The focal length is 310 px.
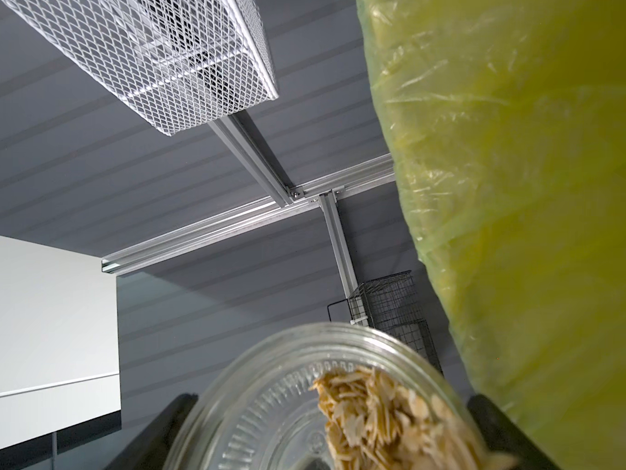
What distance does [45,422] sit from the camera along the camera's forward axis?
1.577 m

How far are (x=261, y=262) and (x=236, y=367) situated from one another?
0.623 meters

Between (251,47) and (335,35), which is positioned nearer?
(251,47)

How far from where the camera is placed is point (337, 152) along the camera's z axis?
1.973 ft

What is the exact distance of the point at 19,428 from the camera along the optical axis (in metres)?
1.486

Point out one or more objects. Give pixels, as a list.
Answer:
- squat clear jar [252, 425]

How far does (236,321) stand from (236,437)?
0.624 meters

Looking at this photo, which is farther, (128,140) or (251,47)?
(128,140)

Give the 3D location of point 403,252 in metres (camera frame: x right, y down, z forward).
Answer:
(0.192, 0.034, 0.634)

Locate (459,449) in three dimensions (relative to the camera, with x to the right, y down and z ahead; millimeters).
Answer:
(35, 47, 70)

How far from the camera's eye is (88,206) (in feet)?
1.884

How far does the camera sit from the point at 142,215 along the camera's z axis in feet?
2.122

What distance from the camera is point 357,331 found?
3.36 inches

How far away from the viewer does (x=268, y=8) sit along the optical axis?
335 millimetres

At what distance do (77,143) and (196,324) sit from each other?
402 mm

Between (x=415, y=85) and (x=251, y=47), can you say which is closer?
(x=415, y=85)

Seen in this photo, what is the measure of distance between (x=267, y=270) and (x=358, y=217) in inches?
9.07

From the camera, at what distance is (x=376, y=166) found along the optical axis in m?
0.659
